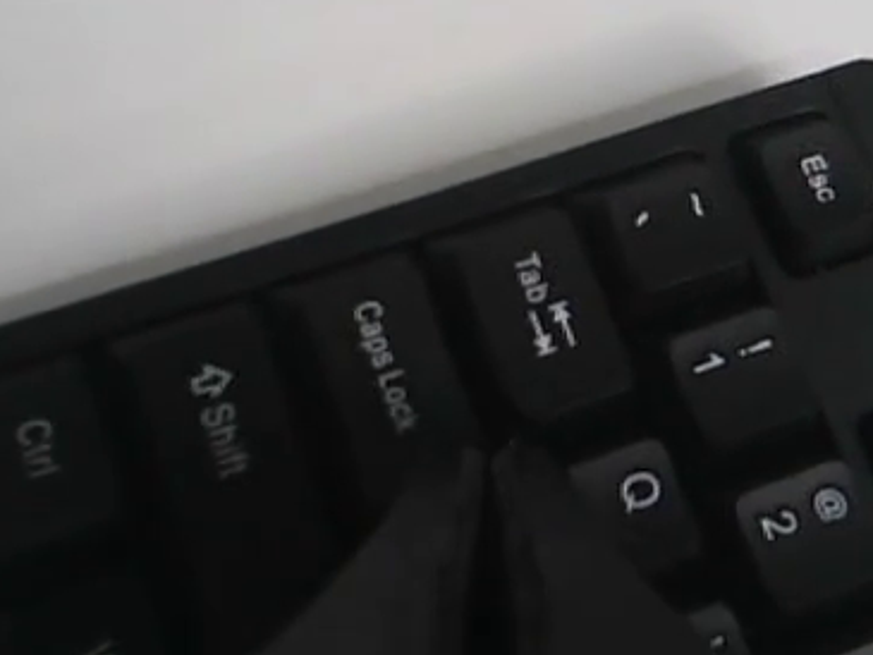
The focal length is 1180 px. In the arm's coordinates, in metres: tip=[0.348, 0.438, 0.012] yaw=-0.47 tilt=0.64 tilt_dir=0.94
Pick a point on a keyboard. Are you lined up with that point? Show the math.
Keyboard: at (740, 304)
Going straight down, the gripper lands at: (453, 593)
Error right in the picture: about 0.030 m
Error up in the picture: about 0.033 m
Picture right, in the arm's axes = (cos(yaw), sin(yaw)) = (cos(-0.47), sin(-0.47)) = (0.892, -0.453)
Picture up, in the arm's axes = (-sin(yaw), cos(yaw)) = (0.453, 0.892)
Move = error right * picture right + error up * picture up = 0.030 * (0.892, -0.453) + 0.033 * (0.453, 0.892) = (0.042, 0.016) m
Target = tip + move = (0.348, 0.438) + (0.042, 0.016) = (0.390, 0.454) m
Distance to move = sqrt(0.042^2 + 0.016^2) = 0.045 m
Lined up (within 0.02 m)? 0.045 >= 0.02, so no
